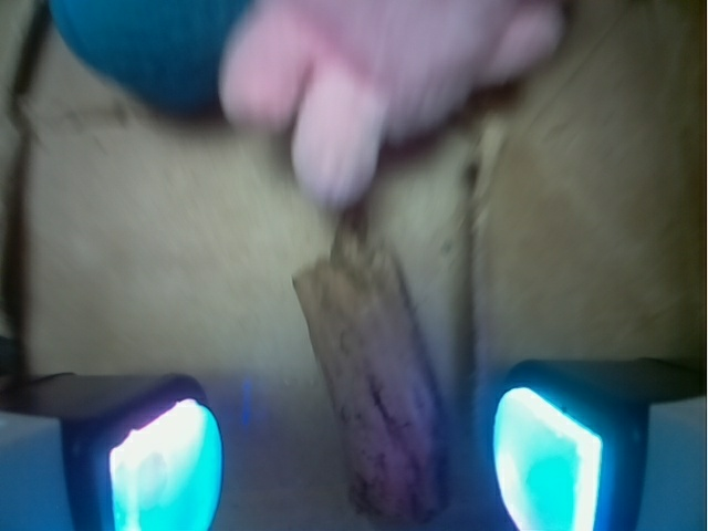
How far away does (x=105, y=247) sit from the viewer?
0.080 metres

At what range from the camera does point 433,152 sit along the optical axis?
78 millimetres

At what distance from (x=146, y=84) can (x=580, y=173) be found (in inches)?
3.54

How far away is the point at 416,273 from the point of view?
78mm

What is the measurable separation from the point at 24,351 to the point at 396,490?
0.293 feet

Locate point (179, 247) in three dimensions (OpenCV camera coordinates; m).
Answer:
(-0.035, -0.005, 0.080)

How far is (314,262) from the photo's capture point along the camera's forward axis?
0.259 feet

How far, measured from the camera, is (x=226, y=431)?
7.9cm

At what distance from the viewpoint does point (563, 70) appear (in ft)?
0.252

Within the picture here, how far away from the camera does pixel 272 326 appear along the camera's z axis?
0.079 metres

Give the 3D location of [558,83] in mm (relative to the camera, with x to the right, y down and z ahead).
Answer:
(49, -42, 77)

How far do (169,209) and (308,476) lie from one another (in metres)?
0.066

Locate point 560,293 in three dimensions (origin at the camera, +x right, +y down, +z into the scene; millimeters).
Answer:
(47, 5, 76)

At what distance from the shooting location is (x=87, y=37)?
55mm

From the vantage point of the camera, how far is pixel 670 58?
7.5 cm

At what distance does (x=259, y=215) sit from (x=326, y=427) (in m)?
0.048

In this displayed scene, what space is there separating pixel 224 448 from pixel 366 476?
0.104 feet

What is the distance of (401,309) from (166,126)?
0.066 meters
